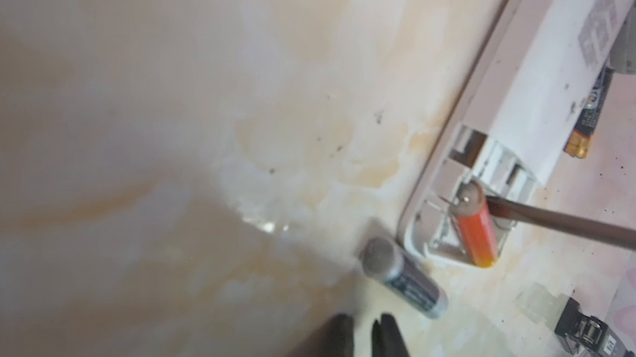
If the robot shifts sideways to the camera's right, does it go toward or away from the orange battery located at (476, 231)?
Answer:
Toward
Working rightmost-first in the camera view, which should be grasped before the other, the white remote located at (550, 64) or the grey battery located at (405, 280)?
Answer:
The white remote
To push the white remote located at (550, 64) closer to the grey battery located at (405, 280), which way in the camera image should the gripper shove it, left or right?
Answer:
Left
